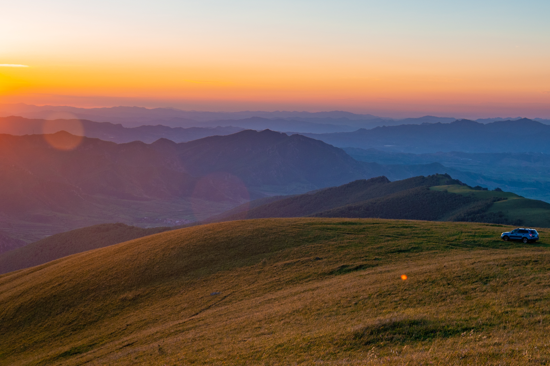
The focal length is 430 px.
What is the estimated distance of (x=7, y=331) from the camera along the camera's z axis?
136 feet

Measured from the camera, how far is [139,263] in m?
53.7

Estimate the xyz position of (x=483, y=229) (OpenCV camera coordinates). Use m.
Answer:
(28.36, 6.94, 58.95)

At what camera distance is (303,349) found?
69.7 ft

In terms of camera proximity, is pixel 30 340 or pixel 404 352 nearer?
pixel 404 352

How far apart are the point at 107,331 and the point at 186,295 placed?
28.6 feet

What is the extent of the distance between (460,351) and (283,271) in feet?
97.6

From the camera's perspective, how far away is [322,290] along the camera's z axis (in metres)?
35.3

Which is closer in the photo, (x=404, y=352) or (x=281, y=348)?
(x=404, y=352)

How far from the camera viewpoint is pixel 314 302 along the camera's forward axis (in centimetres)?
3135

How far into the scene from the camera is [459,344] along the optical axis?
18.1 m

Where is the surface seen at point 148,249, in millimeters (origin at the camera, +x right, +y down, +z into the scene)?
(-17872, 9805, 59396)

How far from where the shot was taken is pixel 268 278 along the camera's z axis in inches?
1737

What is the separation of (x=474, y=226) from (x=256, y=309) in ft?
141

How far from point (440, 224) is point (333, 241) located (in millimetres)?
19071

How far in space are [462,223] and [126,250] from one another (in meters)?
50.0

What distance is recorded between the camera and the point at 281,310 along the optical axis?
30.9 m

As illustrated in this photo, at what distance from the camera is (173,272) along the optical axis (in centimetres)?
5020

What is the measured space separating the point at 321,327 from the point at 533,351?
1184 centimetres

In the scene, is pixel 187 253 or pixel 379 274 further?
pixel 187 253

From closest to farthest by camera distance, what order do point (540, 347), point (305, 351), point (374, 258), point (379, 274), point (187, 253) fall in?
point (540, 347) < point (305, 351) < point (379, 274) < point (374, 258) < point (187, 253)

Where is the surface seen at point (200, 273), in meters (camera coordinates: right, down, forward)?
(-8.70, 10.98, 48.98)

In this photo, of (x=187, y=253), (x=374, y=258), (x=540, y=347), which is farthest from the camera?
(x=187, y=253)
